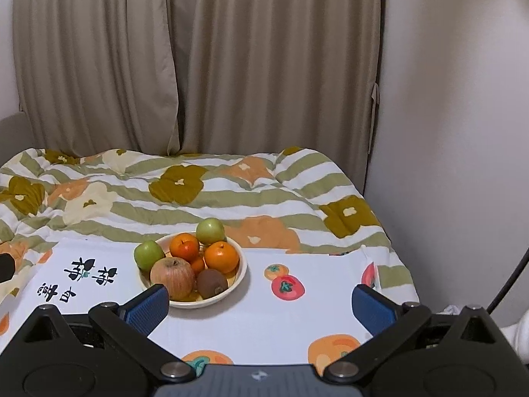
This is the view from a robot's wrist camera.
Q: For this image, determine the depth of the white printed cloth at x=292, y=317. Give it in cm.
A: roughly 44.1cm
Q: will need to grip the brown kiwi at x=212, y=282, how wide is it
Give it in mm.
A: roughly 50mm
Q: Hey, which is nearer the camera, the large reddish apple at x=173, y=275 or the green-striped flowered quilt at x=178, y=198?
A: the large reddish apple
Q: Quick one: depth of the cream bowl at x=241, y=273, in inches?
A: roughly 18.8in
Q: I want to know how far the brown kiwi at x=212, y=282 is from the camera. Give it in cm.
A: roughly 44.5cm
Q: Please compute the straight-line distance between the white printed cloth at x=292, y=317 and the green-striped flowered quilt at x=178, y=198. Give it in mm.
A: roughly 792mm
